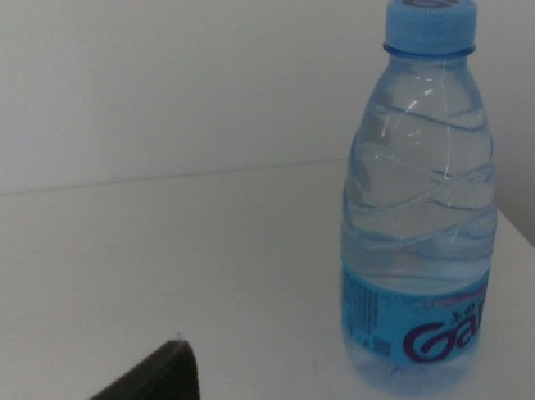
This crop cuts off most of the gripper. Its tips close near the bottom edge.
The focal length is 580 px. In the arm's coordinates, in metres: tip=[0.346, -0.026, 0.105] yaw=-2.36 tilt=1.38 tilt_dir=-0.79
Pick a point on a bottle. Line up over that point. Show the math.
Bottle: pixel (421, 219)
Going straight down, the gripper lands: below the image
Error right in the image ≈ 0.023 m
Error up in the image ≈ 0.104 m
Image right, in the arm's axes = (cos(yaw), sin(yaw)) = (cos(-2.36), sin(-2.36)) = (-0.710, -0.704)
Image up, in the arm's axes = (-sin(yaw), cos(yaw)) = (0.704, -0.710)
Move = error right · image right + error up · image up = 0.023 · (-0.710, -0.704) + 0.104 · (0.704, -0.710) = (0.057, -0.090) m
Target = tip + move = (0.346, -0.026) + (0.057, -0.090) = (0.403, -0.116) m
Length of the move = √(0.057² + (-0.090)²) = 0.107 m
Lined up already (within 0.02 m)? 0.107 ≥ 0.02, so no
